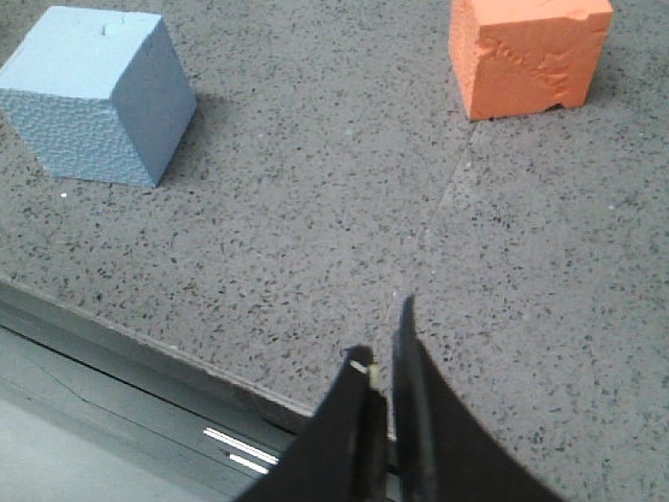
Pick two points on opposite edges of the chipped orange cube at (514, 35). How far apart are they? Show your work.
True span ≈ 8.2 cm
Edges: (450, 35), (605, 35)
Span in pixels = 605 - 450 = 155 px
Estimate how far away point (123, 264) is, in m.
0.276
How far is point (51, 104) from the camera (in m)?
0.262
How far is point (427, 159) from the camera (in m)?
0.304
